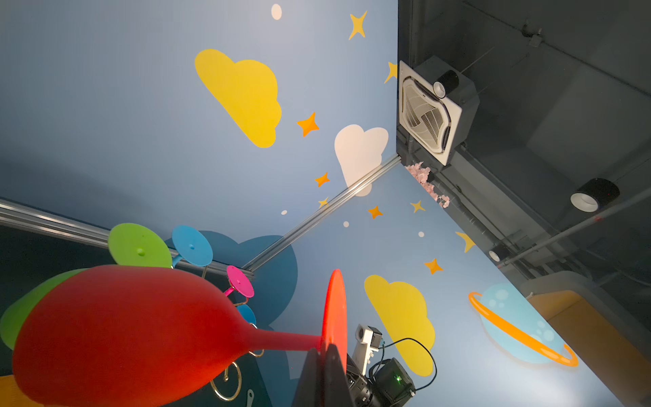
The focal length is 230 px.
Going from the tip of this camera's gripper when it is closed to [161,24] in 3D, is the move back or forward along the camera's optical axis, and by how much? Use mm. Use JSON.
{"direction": "forward", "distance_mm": 267}

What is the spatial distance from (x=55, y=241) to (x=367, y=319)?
89.6 centimetres

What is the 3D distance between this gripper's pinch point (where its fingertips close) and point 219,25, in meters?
0.510

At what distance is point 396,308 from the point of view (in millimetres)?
847

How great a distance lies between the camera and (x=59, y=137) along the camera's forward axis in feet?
1.319

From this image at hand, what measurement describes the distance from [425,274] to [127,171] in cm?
93.0

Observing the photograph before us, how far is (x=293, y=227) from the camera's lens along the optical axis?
103.5 cm

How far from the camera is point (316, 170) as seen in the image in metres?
0.815

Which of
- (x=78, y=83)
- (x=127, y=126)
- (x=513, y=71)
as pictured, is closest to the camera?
(x=78, y=83)

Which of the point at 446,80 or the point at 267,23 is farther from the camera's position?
the point at 446,80

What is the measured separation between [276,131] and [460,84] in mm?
2411

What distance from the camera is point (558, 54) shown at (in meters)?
1.961

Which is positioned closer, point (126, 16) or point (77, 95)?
point (126, 16)

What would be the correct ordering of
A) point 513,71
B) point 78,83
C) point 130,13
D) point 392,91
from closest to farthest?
point 130,13, point 78,83, point 392,91, point 513,71

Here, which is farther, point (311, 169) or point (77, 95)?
point (311, 169)

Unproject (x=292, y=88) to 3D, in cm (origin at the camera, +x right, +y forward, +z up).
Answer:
(-6.7, 54.1, 30.4)

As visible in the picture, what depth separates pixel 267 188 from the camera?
29.97 inches

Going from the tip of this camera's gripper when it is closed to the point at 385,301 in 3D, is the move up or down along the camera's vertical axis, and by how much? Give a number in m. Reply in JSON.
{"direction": "down", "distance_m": 0.214}

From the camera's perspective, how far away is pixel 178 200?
0.622 meters

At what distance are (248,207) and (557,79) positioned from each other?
2.980 metres

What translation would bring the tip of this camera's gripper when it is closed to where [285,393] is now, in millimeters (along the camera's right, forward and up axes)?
(-130, 781, -543)

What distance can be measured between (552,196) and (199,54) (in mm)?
3558

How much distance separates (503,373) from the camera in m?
0.704

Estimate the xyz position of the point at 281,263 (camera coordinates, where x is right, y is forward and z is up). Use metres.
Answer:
(-0.177, 1.043, -0.157)

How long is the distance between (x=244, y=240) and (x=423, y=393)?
80.9cm

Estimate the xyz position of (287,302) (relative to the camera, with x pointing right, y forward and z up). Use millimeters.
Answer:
(-142, 980, -305)

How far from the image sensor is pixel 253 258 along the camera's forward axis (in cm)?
106.6
